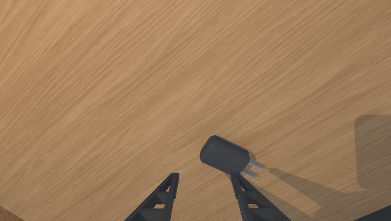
What is the current distance between the fingertips and the charger (inches)?
Answer: 2.4 inches
